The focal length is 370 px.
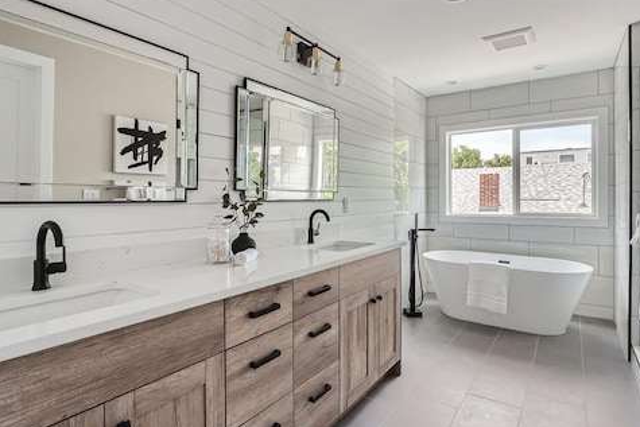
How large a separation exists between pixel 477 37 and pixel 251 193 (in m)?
2.16

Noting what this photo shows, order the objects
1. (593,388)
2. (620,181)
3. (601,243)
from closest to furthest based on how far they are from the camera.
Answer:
(593,388) < (620,181) < (601,243)

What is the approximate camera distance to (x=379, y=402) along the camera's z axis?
236cm

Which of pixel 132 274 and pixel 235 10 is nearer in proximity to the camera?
pixel 132 274

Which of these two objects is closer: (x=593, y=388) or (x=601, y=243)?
(x=593, y=388)

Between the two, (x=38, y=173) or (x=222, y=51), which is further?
(x=222, y=51)

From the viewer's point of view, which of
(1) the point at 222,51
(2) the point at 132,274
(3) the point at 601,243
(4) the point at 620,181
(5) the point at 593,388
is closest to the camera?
(2) the point at 132,274

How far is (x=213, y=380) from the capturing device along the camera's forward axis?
132 centimetres

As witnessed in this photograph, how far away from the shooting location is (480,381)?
2.57 metres

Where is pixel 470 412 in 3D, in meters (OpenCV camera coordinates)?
(0.88, 1.16, 2.22)

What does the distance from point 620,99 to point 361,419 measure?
338 cm

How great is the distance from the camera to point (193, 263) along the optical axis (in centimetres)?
184

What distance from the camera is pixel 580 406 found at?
7.48 feet

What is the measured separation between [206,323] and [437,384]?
1886 millimetres

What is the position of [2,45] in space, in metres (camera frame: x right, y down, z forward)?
(-1.11, -0.59, 1.26)

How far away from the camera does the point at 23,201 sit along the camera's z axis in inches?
51.9

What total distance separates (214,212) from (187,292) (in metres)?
0.81

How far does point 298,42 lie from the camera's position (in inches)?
101

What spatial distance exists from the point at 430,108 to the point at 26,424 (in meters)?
4.67

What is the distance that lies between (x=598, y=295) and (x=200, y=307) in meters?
4.13

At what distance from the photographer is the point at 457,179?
15.0ft

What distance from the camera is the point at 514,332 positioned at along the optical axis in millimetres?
3420

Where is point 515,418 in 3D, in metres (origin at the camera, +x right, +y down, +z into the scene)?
(1.12, 1.16, 2.17)
